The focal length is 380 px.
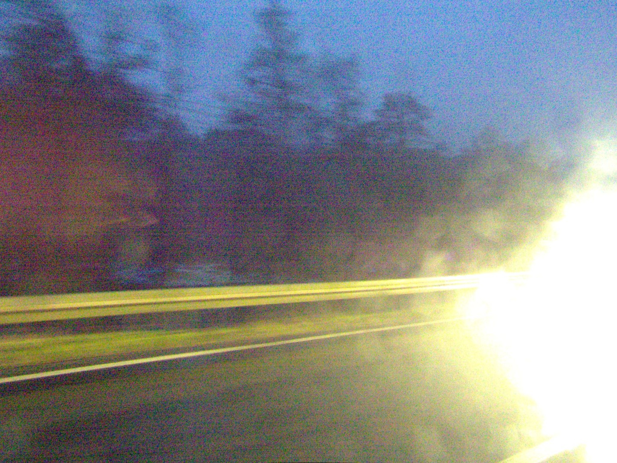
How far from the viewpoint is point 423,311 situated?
24.4 feet

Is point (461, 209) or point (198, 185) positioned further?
point (461, 209)

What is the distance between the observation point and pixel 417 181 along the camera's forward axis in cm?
4524

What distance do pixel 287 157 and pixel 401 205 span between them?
20234mm

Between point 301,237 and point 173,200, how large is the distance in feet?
42.0

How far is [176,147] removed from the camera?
93.1 feet

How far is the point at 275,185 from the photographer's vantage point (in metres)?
25.5

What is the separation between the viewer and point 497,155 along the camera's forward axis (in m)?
43.5

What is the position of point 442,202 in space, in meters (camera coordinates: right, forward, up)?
(14.33, 40.38, 2.94)

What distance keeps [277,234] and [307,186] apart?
141 inches

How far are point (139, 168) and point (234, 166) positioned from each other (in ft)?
26.3

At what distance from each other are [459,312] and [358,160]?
74.7 ft

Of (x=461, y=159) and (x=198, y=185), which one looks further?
(x=461, y=159)

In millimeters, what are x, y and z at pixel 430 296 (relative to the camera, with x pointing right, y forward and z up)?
(2669, 8297, -1377)

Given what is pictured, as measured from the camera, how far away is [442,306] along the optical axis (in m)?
7.63

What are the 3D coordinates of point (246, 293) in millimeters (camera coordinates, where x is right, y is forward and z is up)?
(-971, 6014, -935)

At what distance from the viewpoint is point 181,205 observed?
117 feet

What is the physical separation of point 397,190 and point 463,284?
3745 cm

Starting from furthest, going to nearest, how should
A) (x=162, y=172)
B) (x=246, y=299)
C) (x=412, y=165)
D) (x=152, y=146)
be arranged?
1. (x=412, y=165)
2. (x=152, y=146)
3. (x=162, y=172)
4. (x=246, y=299)

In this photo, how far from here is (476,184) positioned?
4465cm

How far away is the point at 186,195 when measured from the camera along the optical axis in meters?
35.5

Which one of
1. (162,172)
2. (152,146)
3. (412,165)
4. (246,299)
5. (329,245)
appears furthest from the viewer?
(412,165)

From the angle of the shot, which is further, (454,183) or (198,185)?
(454,183)
